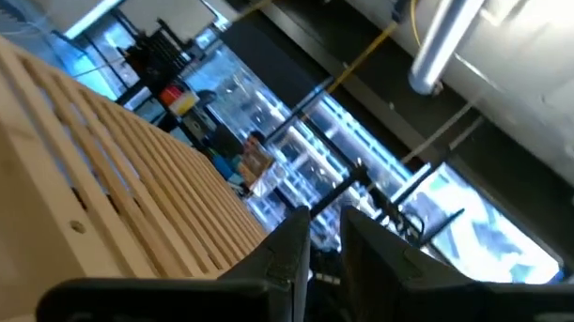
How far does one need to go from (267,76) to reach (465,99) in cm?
191.8

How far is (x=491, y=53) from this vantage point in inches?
84.86

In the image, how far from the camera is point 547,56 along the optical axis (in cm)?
187.0

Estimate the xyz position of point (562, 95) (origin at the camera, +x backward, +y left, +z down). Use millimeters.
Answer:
(-1973, -1848, -441)

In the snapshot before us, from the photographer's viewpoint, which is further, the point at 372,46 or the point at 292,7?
the point at 292,7

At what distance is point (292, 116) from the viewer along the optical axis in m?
3.017

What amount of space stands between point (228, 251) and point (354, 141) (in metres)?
2.709

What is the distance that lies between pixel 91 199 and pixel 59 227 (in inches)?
1.49

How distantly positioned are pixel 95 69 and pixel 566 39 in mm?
4417

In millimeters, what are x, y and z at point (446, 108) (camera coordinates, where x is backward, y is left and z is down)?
(-2781, -1488, -489)

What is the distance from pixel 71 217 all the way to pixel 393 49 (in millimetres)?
3248

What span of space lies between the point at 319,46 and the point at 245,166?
154.9cm

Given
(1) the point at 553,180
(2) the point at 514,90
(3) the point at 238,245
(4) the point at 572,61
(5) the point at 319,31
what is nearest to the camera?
(3) the point at 238,245

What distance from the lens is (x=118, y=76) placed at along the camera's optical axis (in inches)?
142.49

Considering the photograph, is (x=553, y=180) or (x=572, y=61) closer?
(x=572, y=61)

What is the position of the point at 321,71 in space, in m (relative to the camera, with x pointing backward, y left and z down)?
(-3.066, -0.352, -0.899)

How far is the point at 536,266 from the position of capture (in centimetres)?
249.5

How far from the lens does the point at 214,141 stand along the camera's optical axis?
2.395 metres

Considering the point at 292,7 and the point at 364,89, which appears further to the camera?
the point at 292,7

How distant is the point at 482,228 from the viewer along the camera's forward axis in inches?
102.65

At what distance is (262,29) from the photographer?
326.6cm

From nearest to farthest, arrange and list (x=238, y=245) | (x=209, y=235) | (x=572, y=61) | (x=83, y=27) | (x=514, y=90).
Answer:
(x=209, y=235) < (x=238, y=245) < (x=572, y=61) < (x=514, y=90) < (x=83, y=27)

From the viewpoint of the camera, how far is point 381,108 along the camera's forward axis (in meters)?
2.889
